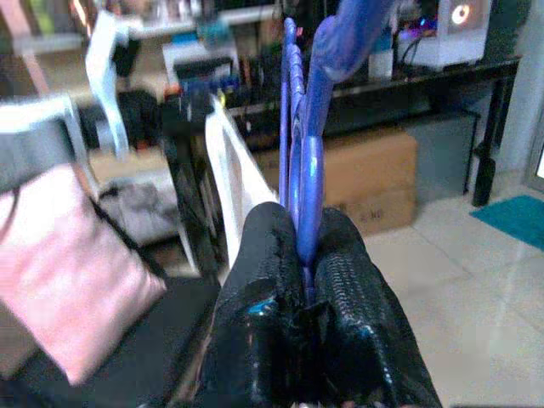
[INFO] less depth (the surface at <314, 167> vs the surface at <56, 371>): The surface at <314, 167>
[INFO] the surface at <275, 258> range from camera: 66 mm
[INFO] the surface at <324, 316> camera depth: 62 mm
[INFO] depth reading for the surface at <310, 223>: 73 mm
